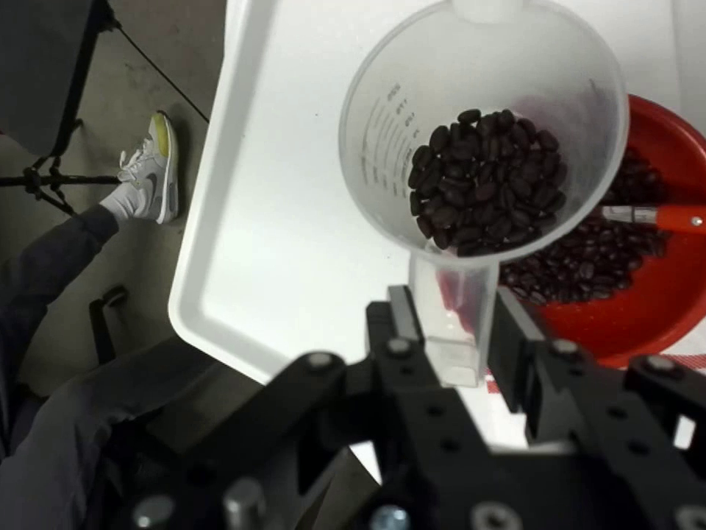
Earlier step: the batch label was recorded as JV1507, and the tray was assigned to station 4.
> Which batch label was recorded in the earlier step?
Batch label JV1507.
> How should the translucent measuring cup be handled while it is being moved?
It should be held firmly by its handle and kept level so that its contents do not spill.
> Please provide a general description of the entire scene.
A dark gripper holds a translucent measuring cup containing dark beans above a white surface, beside a red bowl that holds more beans and a utensil with a red handle. At the left, a person's legs and a light-coloured sneaker are visible on the floor below.
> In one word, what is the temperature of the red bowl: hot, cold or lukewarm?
Indeterminable
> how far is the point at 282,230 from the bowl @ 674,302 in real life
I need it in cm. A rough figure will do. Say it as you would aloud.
twenty-nine centimetres
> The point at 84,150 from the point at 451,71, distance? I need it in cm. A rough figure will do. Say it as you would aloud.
one hundred sixty-one centimetres
